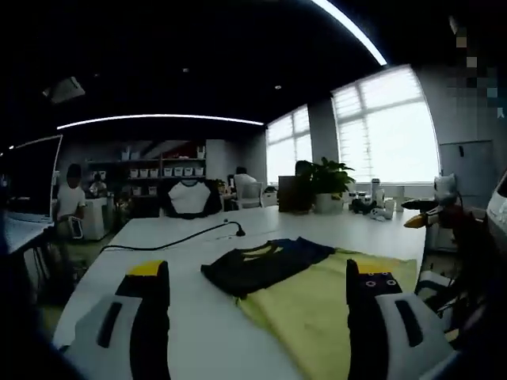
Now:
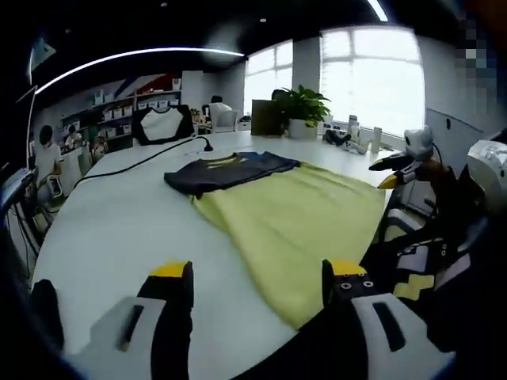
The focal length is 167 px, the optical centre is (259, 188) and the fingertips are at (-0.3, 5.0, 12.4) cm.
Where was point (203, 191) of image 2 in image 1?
[247, 292]
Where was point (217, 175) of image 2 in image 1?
[256, 271]
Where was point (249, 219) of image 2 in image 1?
[295, 322]
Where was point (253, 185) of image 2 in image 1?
[293, 281]
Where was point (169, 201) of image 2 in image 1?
[211, 300]
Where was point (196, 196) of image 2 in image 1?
[240, 298]
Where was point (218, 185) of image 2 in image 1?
[260, 285]
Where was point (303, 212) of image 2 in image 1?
[343, 307]
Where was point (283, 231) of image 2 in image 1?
[327, 330]
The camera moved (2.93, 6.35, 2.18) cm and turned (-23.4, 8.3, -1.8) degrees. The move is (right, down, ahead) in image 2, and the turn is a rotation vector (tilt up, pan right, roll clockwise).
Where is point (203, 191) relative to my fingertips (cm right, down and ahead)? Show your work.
Match in image 1: (247, 292)
Lens distortion: too large to triangulate
Estimated depth ≈ 28.0 cm
Right of the camera ≈ -9.6 cm
Down from the camera ≈ 0.5 cm
Offset = (right, down, depth) − fingertips = (-9.6, 0.5, 28.0) − (-0.3, 5.0, 12.4) = (-9.3, -4.5, 15.6) cm
Would the fingertips close on that exact spot? no
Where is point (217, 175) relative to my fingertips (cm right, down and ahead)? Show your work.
Match in image 1: (256, 271)
Lens distortion: too large to triangulate
Estimated depth ≈ 35.2 cm
Right of the camera ≈ -9.0 cm
Down from the camera ≈ -2.8 cm
Offset = (right, down, depth) − fingertips = (-9.0, -2.8, 35.2) − (-0.3, 5.0, 12.4) = (-8.7, -7.8, 22.8) cm
Would the fingertips close on that exact spot? no
